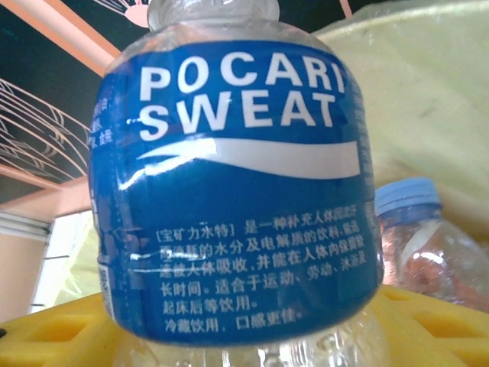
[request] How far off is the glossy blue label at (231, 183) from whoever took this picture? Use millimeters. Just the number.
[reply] 55
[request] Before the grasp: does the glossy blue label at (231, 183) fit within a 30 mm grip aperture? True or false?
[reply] False.
